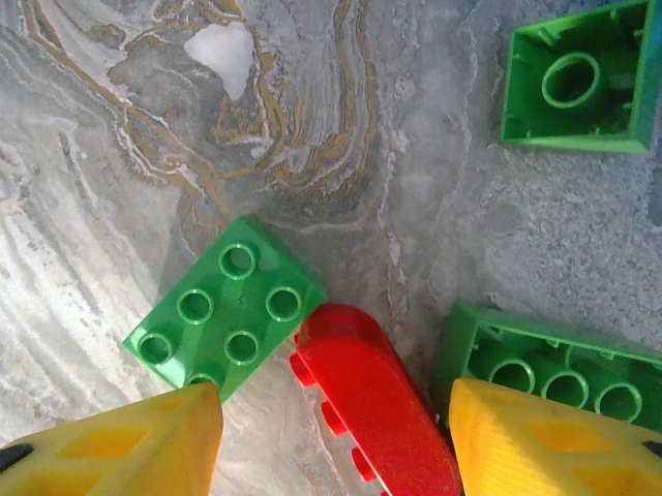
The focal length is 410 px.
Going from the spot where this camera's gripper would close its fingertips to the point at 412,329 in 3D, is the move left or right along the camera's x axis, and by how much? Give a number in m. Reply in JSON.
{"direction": "right", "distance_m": 0.025}

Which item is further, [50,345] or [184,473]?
[50,345]

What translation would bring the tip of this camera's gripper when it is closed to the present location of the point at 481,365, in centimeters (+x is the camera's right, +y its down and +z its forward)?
(4.0, -0.3, 1.8)

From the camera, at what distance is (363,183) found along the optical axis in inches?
4.86

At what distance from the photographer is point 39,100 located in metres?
0.117

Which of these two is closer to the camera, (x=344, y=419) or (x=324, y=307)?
(x=344, y=419)

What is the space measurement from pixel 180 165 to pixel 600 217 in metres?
0.132

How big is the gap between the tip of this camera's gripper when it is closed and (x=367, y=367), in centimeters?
1.1

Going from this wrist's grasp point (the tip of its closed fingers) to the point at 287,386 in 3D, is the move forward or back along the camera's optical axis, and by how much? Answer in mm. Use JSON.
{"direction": "forward", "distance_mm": 38}

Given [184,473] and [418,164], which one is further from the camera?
[418,164]

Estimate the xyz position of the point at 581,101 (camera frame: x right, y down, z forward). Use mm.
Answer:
(63, -37, 101)

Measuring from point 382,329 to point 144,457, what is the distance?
78mm

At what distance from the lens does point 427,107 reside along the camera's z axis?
121 mm

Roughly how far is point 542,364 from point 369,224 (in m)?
0.063

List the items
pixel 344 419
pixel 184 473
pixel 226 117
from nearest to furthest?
pixel 184 473 < pixel 344 419 < pixel 226 117

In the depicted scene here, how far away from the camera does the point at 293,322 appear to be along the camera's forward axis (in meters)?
0.108

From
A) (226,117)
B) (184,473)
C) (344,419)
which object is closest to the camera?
(184,473)

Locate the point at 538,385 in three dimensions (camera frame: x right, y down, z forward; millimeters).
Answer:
(57, 38, 112)

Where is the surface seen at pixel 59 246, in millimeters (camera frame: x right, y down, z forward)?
(-84, -1, 123)

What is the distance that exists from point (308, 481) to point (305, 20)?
146 mm

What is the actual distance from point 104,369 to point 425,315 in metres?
0.104

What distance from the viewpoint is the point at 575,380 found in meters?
0.113

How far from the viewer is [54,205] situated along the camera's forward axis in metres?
0.121

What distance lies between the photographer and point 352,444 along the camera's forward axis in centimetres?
13.4

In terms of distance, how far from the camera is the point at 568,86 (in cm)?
10.9

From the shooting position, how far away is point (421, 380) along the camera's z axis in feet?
0.433

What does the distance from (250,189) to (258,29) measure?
0.046 metres
